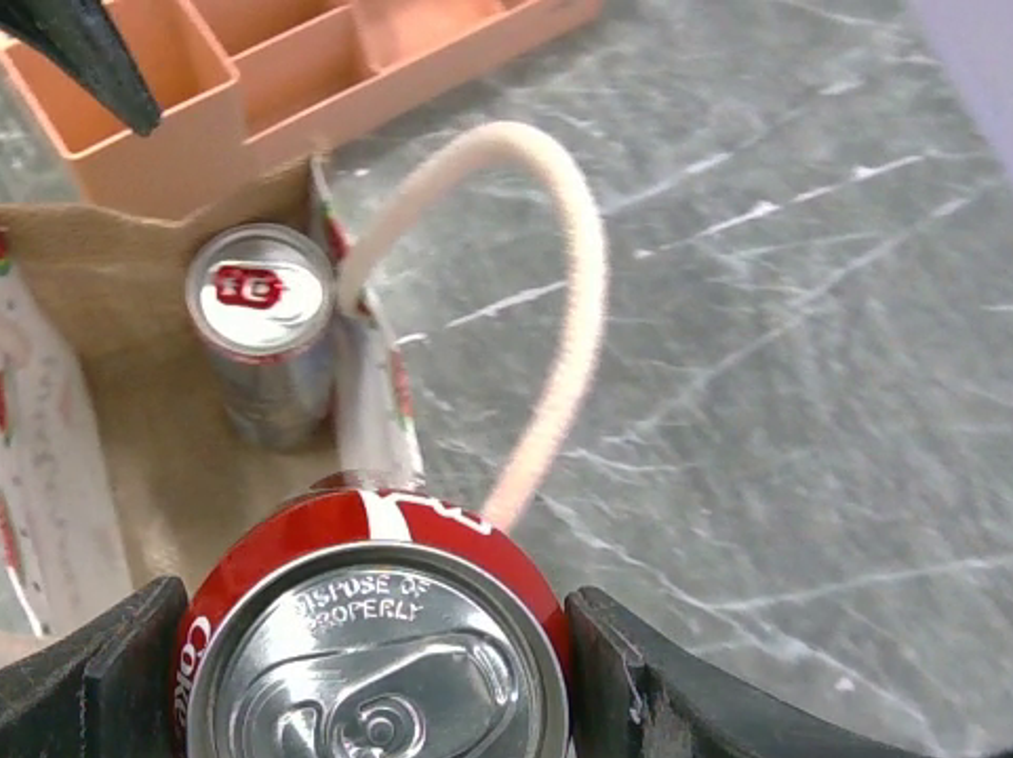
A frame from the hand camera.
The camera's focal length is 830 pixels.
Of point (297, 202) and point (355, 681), point (355, 681) is higher.
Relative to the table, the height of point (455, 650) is 29.9cm.
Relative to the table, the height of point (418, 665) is 29.9cm.
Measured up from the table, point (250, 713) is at 29.6cm.
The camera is 41.5cm above the table.
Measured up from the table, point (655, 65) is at 0.0cm.
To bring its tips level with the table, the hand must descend 26.6cm.
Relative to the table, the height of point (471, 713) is 29.7cm.
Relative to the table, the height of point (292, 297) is 13.5cm.
